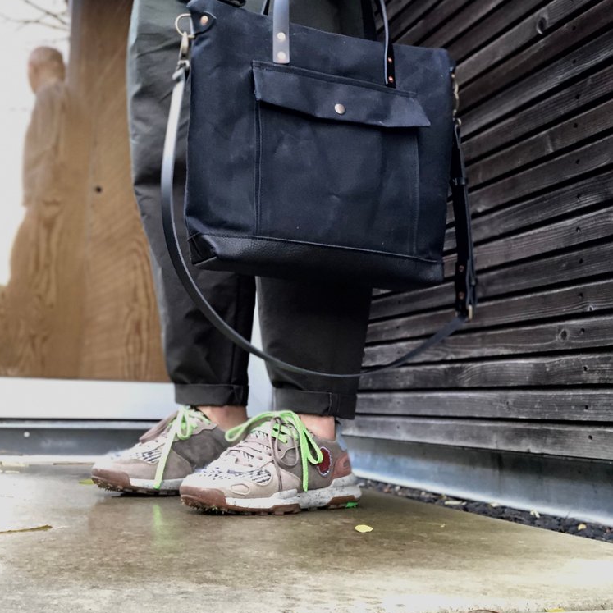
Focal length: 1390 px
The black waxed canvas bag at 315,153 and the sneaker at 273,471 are 0.5m apart.
